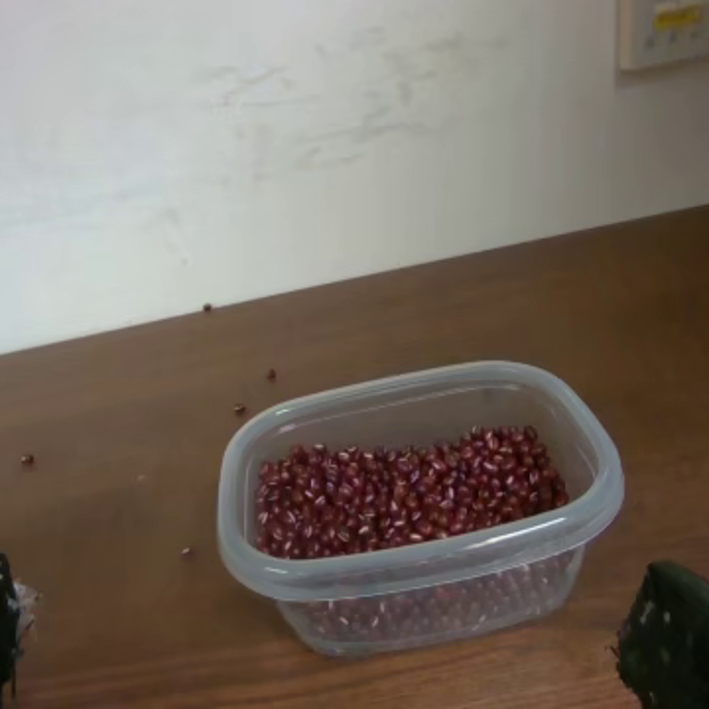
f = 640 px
The gap between the jaw tips and the bowl located at (448,589) is about 165 mm.
